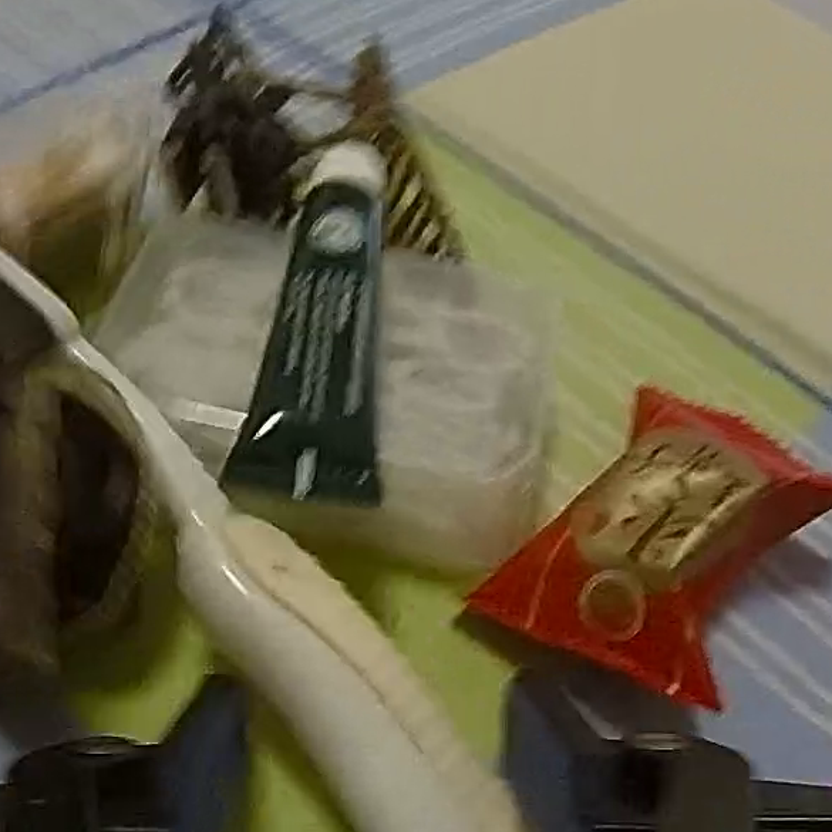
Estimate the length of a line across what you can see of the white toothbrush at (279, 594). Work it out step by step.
Physical span ≈ 1.8 cm
Endpoints: (213, 643), (319, 566)
Span in the image = √((319 − 213)² + (643 − 566)²) = 131 px
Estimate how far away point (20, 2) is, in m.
0.307
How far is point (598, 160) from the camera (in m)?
0.270
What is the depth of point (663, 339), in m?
0.230
